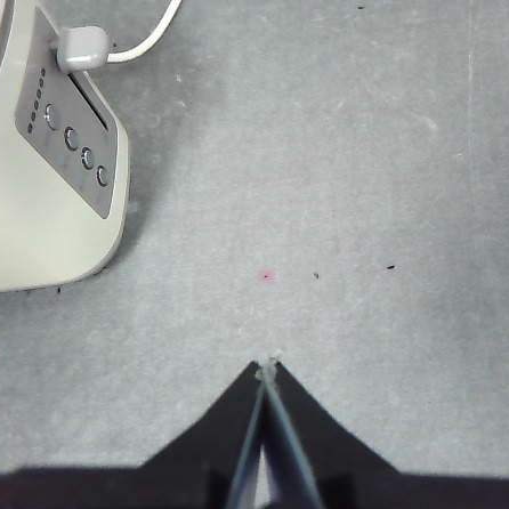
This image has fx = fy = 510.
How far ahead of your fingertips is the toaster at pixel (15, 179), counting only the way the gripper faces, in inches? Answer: Close to 6.1 in.
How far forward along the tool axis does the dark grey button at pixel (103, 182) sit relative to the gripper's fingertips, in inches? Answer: Around 9.1 in to go.
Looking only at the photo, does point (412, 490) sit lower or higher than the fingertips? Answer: In the photo, point (412, 490) appears lower than the fingertips.
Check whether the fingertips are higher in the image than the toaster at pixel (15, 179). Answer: No.
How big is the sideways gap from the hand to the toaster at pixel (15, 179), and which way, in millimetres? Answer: About 135 mm to the left, I think.
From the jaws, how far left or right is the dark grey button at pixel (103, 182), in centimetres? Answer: It's 11.5 cm to the left.
